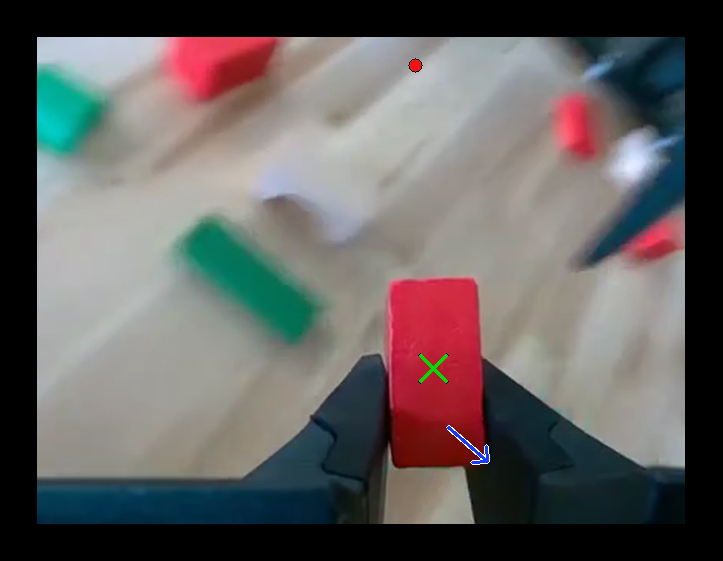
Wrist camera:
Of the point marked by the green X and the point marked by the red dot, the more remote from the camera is the point marked by the red dot.
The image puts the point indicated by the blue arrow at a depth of 76 mm.
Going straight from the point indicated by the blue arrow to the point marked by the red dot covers 376 mm.
